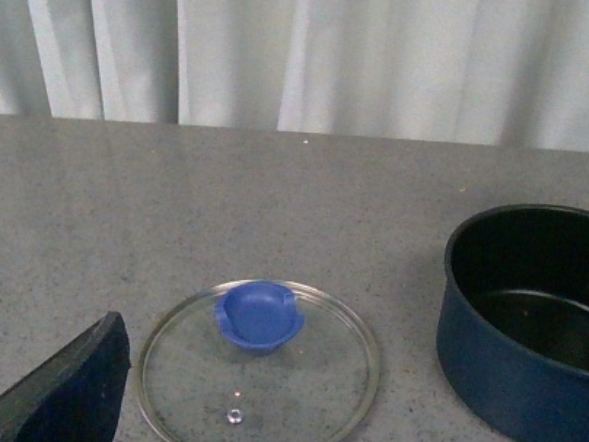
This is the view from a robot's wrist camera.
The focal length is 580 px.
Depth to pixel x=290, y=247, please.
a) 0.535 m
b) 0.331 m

a) 0.535 m

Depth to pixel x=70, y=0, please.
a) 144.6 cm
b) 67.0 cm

b) 67.0 cm

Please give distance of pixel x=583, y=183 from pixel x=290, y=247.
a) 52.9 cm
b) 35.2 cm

b) 35.2 cm

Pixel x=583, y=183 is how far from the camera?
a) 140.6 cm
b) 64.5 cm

b) 64.5 cm

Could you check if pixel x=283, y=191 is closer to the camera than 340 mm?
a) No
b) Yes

a) No

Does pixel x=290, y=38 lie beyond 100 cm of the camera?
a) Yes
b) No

b) No

